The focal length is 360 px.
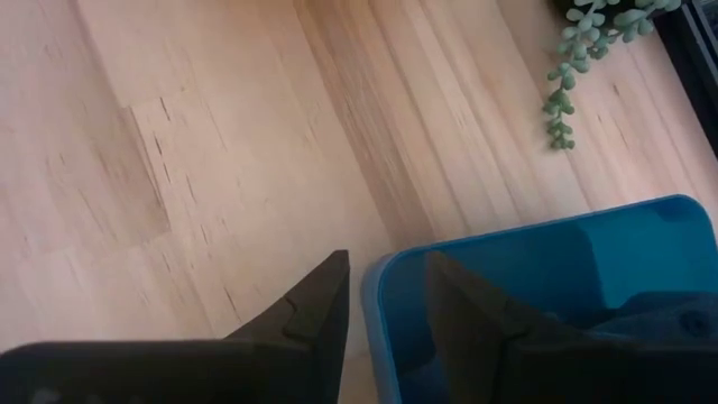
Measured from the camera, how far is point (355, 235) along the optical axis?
217mm

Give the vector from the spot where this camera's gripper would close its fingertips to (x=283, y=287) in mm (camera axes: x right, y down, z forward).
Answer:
(-52, 29, 95)

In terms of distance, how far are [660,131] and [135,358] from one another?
0.363m

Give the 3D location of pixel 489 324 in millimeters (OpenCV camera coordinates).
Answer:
(25, 22, 67)

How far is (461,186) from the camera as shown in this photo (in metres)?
0.237

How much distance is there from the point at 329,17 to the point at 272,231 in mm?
140

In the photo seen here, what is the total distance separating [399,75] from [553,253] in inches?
6.18

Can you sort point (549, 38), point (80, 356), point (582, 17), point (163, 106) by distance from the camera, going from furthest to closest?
point (549, 38)
point (582, 17)
point (163, 106)
point (80, 356)

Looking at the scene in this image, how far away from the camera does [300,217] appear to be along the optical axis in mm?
211

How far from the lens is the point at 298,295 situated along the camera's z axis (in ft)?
0.243

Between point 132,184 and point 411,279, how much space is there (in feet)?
0.541

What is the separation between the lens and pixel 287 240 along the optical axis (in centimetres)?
20.8

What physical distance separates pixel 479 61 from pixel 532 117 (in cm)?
5.4

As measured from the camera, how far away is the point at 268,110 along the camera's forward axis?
21.5cm

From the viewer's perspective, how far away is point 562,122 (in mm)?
248

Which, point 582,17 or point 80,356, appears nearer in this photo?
point 80,356

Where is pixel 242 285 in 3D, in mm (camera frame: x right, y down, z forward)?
(-63, 45, 200)

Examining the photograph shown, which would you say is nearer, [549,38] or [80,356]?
[80,356]

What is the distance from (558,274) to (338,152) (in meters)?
0.168

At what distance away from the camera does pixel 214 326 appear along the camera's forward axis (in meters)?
0.194

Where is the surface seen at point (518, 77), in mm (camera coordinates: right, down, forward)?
(115, -90, 257)

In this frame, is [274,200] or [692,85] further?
[692,85]

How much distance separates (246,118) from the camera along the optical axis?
0.212 m

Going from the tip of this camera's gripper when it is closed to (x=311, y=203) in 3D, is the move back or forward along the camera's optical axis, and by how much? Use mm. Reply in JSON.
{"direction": "forward", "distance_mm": 105}

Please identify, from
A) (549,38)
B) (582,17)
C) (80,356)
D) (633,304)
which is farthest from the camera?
(549,38)

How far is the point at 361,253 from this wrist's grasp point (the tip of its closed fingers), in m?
0.108

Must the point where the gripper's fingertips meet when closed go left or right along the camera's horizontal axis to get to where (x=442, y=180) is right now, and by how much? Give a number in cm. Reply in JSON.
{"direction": "right", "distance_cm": 4.4}
